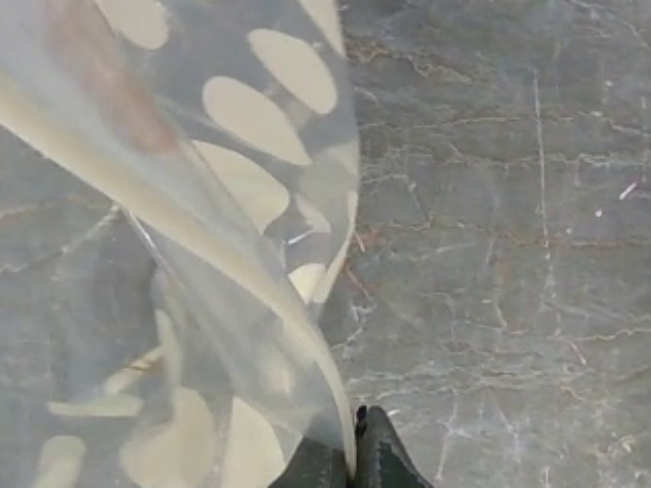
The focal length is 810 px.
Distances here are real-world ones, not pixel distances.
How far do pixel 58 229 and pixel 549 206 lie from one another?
20.1cm

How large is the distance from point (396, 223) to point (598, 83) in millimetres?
91

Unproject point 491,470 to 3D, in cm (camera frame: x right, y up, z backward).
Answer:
(6.6, -9.0, -31.2)

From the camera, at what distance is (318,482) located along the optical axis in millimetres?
102

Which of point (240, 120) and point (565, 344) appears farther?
point (240, 120)

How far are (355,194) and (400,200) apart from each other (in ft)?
0.059

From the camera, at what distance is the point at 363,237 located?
1.046 feet

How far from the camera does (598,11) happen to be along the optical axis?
0.981 ft

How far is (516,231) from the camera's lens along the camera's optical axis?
307mm

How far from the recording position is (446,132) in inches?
12.25

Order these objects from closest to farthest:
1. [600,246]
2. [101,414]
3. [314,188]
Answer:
[600,246] → [314,188] → [101,414]

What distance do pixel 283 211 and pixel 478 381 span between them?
0.103 meters

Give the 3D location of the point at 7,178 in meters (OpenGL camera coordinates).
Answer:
(-0.134, 0.027, -0.348)

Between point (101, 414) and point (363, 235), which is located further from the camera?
point (101, 414)

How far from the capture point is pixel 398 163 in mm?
315

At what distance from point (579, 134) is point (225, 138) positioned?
0.137m

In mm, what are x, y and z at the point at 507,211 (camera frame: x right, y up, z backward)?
(70, 12, -308)

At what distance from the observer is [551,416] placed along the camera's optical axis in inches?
12.07

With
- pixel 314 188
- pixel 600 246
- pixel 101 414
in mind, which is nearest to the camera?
pixel 600 246

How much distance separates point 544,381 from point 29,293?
0.715 ft

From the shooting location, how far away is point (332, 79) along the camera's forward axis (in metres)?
0.320

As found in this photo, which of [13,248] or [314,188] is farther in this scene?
[13,248]

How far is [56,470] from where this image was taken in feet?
1.146
